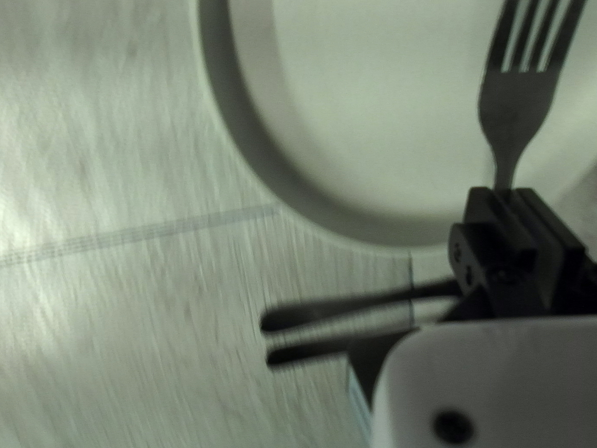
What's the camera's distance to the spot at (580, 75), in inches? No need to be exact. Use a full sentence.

From where the picture was taken, the spot at (580, 75) is about 10 inches away.

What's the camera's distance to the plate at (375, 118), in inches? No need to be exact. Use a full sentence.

From where the picture was taken, the plate at (375, 118) is about 10 inches away.

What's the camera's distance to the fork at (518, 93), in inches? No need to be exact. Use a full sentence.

From where the picture was taken, the fork at (518, 93) is about 5 inches away.

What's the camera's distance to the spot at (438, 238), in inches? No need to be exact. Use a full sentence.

From where the picture was taken, the spot at (438, 238) is about 11 inches away.

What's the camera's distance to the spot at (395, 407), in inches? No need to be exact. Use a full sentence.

From where the picture was taken, the spot at (395, 407) is about 3 inches away.

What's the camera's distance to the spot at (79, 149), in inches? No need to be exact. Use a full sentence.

From where the picture was taken, the spot at (79, 149) is about 10 inches away.

